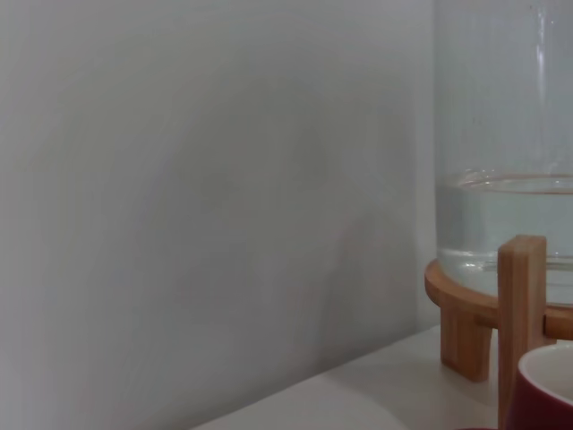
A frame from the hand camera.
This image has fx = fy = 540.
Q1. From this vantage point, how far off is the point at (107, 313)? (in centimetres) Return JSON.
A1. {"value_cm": 35.0}

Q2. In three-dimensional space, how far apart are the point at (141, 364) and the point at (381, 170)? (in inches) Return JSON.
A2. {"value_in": 9.8}

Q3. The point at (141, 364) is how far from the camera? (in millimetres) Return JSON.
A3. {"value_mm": 367}

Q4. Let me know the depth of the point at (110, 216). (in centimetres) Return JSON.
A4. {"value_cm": 34.3}

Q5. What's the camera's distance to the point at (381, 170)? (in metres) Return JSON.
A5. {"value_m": 0.469}

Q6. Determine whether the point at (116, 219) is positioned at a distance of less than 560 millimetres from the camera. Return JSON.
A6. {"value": true}

